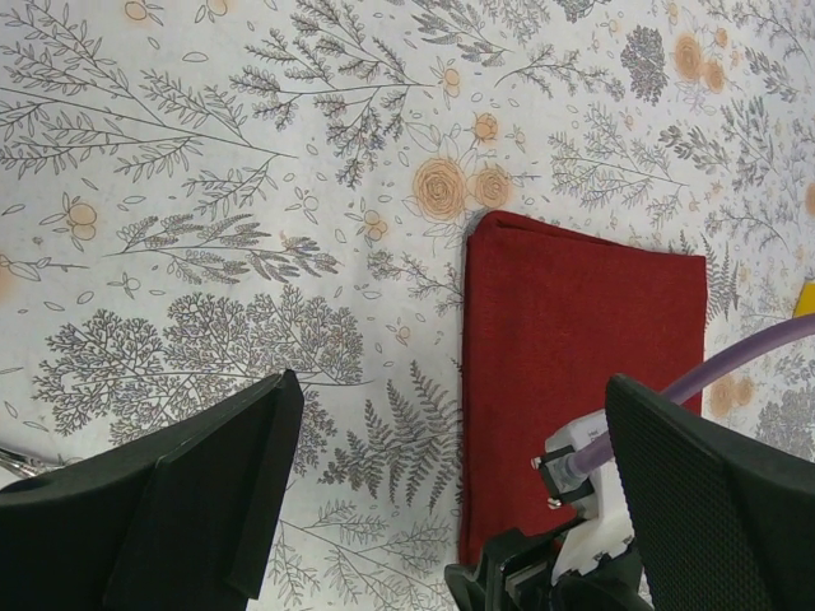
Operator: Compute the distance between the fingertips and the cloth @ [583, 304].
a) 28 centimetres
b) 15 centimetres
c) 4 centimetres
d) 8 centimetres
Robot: a)
